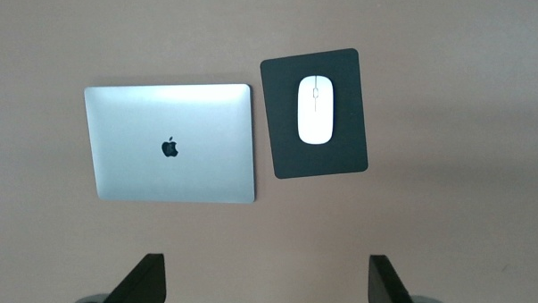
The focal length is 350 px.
The gripper should point straight at the white mouse at (316, 88). How far must it move in each in-plane direction? A rough figure will do. Write numbers in words.
Six centimetres right, eleven centimetres up.

Along the direction of approach, how far does the white mouse at (316, 88) lie ahead of the tips? A rough figure will do. Write numbers in words.
Forty-one centimetres.

